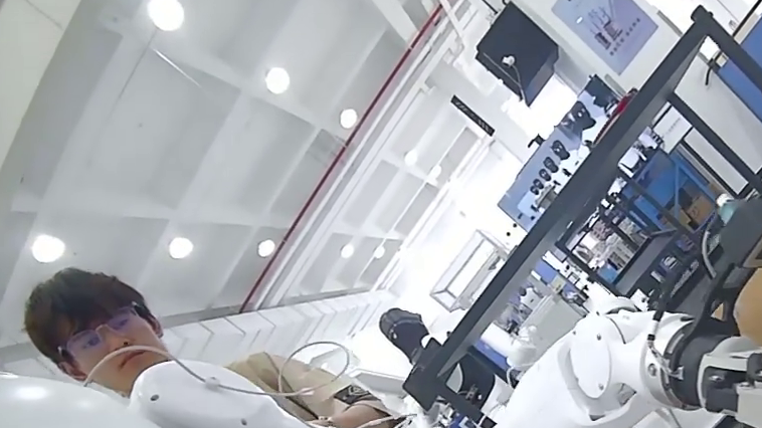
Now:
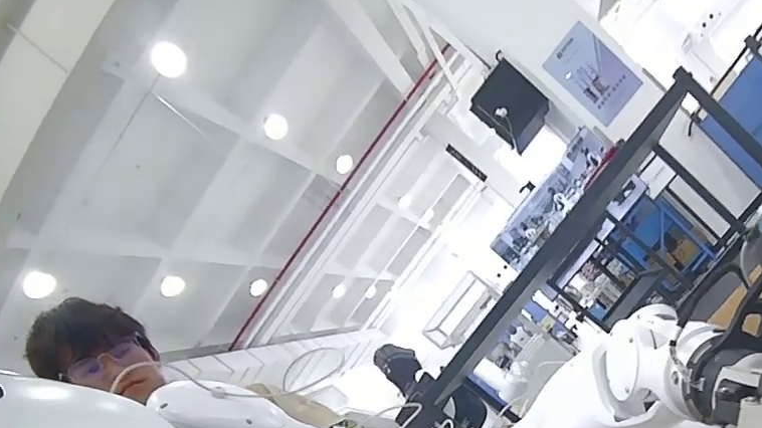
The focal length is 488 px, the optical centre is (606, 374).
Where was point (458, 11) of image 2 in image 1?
out of view
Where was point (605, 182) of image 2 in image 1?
[616, 136]
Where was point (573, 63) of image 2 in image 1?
[584, 6]
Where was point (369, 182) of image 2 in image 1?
[374, 137]
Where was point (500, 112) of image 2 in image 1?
[507, 60]
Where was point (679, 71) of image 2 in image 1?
[698, 12]
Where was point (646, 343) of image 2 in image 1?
moved
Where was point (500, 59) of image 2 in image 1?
[506, 3]
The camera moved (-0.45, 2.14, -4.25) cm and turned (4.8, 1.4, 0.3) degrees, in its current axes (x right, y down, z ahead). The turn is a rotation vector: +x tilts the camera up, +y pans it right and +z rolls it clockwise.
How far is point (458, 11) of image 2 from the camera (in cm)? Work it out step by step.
Match in image 1: out of view, so can't triangulate
Depth: about 338.2 cm
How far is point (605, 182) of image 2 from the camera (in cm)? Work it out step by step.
Match in image 1: (616, 136)
Lens distortion: small
Without the rotation = (616, 136) rotated by (-4.8, -1.4, -0.3) degrees = (603, 185)
Shift in y = 185 - 182 = 3 px, too small to triangulate
Depth: about 88.2 cm
